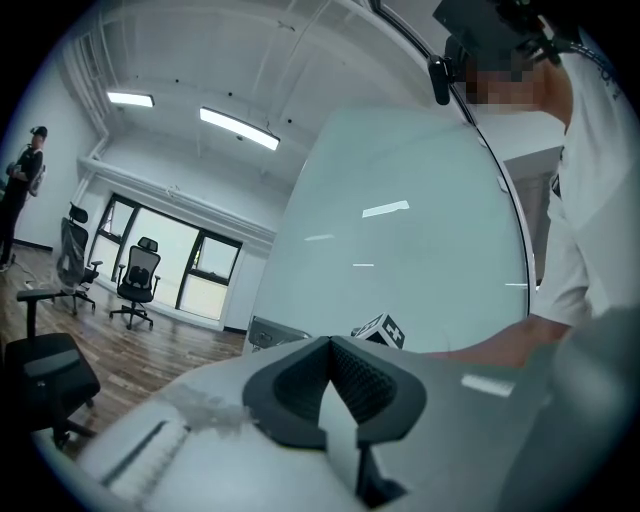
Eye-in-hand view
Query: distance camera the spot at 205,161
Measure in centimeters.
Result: around 208.0 centimeters
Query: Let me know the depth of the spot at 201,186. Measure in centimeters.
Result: around 206.6 centimeters
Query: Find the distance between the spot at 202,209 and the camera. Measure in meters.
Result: around 1.977 meters
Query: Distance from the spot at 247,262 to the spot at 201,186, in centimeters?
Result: around 159.6 centimeters
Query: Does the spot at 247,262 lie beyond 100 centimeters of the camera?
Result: yes
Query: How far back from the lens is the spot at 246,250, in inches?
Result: around 100.3 inches
